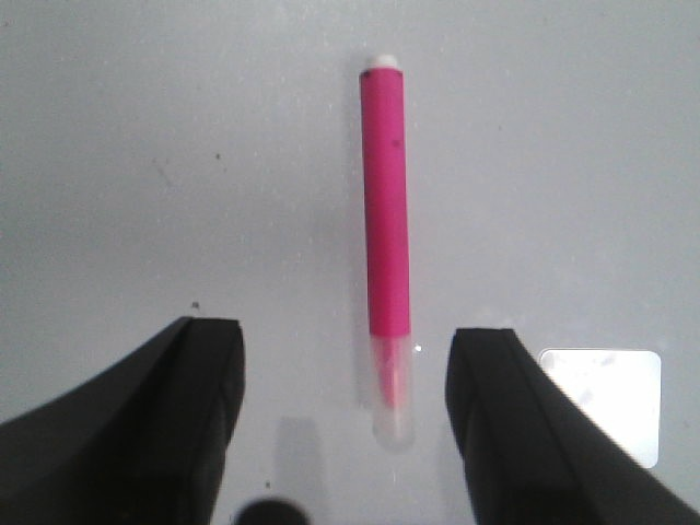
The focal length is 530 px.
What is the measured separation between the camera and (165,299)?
20.5cm

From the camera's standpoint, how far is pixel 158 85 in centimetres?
20.4

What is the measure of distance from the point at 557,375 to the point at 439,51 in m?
0.13

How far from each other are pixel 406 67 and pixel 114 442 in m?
0.17

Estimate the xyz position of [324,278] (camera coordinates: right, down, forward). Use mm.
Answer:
(-10, 15, 204)

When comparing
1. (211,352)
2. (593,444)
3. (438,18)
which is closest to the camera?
(593,444)

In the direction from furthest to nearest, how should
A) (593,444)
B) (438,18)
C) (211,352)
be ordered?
(438,18)
(211,352)
(593,444)

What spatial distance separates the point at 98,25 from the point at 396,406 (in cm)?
18.3

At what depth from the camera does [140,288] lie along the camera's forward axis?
205 mm

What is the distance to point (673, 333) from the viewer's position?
0.20 meters

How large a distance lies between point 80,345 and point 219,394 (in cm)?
14.1

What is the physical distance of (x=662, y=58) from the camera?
200 mm

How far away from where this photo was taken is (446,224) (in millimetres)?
203

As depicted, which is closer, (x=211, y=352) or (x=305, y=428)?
(x=211, y=352)

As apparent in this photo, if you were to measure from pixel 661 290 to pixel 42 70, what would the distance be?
0.810ft

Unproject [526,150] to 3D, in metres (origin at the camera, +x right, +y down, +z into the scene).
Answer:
(0.066, -0.033, 0.202)

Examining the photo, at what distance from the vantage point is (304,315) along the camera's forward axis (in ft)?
0.67

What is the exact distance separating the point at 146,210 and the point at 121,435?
0.469 feet

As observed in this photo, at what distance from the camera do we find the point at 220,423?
0.305 ft

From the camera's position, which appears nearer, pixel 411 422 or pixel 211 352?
pixel 211 352

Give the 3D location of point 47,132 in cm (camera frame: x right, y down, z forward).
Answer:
(-11.5, -4.0, 20.6)

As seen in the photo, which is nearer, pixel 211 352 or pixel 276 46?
pixel 211 352

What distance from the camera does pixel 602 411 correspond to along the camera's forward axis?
0.20 meters
